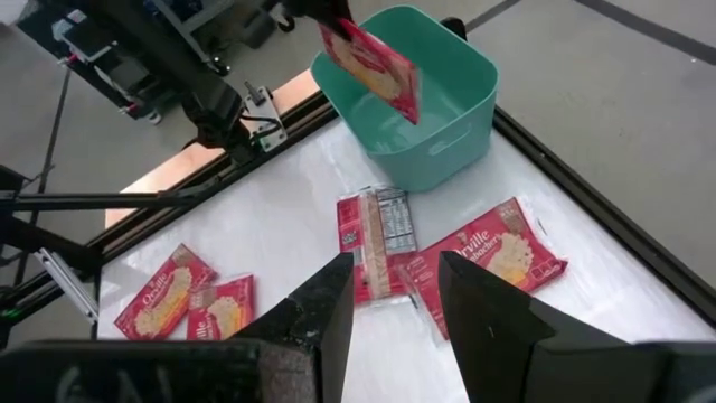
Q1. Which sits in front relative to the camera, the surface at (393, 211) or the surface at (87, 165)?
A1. The surface at (393, 211)

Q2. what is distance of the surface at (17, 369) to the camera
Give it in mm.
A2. 36 mm

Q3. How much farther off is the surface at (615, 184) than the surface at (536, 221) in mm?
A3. 805 mm

